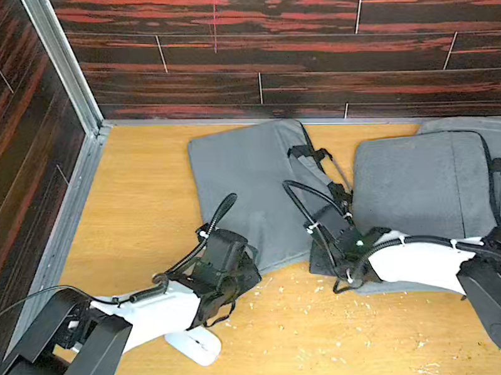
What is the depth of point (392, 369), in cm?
83.2
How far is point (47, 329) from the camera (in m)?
0.47
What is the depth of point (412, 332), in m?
0.87
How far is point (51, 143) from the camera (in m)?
1.05
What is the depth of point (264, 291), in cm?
92.5
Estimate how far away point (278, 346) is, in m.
0.86
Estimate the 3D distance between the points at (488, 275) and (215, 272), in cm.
40.3
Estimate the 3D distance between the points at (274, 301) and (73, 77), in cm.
71.5
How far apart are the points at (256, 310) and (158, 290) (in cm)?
33.2
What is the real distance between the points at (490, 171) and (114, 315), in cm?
77.9
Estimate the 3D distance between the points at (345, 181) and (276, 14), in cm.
41.0
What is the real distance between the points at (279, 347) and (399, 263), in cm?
35.0
